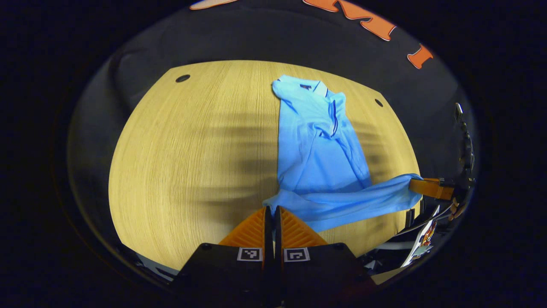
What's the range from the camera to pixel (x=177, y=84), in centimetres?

It's roughly 33.5cm from the lens.

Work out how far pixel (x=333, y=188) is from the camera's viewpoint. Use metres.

Pixel (x=333, y=188) sits about 0.257m away.

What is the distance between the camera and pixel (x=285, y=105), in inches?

13.2in from the camera.

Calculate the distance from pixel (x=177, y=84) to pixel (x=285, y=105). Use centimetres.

Estimated: 40.9cm.

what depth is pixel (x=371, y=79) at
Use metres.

The depth is 0.404m.

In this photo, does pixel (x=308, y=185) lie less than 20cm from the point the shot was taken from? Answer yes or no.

No

